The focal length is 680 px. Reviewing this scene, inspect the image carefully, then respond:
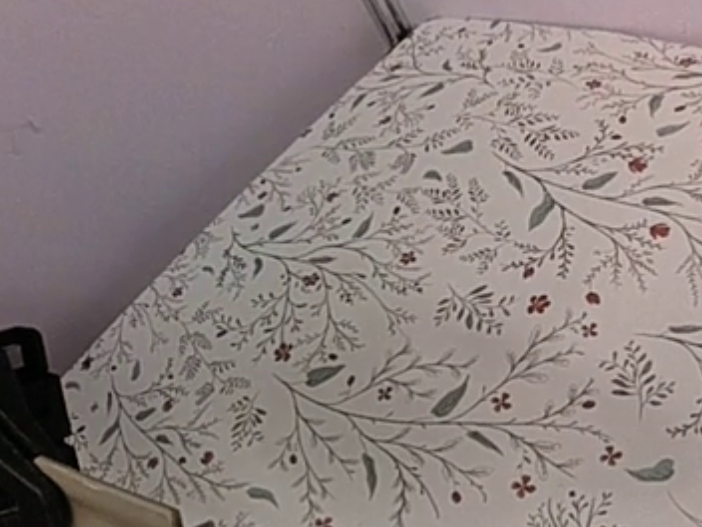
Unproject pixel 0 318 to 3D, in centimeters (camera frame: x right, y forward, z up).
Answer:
(-37.2, 65.6, -5.5)

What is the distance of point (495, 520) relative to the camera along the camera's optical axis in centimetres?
37.1

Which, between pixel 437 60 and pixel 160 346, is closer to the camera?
pixel 160 346

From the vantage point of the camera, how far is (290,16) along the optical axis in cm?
79.2

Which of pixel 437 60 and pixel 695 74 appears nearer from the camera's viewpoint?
pixel 695 74

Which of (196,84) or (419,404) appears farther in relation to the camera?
(196,84)

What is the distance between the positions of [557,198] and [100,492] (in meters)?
0.447

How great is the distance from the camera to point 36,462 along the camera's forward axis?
164 mm

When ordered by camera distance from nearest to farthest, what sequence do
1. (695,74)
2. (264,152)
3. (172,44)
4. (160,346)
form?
1. (695,74)
2. (160,346)
3. (172,44)
4. (264,152)

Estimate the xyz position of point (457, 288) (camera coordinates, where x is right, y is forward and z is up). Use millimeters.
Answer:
(80, 508, -18)

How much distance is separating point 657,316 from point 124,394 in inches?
18.10

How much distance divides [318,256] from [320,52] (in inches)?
13.56

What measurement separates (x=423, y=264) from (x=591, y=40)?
314 millimetres

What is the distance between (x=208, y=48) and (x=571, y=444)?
57.7 centimetres

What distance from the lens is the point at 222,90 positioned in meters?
0.762

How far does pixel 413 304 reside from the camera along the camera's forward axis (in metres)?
0.516

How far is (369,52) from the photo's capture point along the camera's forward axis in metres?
0.886

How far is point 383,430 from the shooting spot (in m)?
0.450

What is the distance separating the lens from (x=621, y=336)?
414 millimetres

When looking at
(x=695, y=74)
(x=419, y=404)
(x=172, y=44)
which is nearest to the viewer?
(x=419, y=404)

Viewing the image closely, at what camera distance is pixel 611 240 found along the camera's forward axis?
18.51 inches

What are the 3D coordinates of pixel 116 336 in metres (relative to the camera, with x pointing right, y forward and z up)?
(-0.242, 0.673, -0.074)

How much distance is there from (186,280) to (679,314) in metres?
0.469
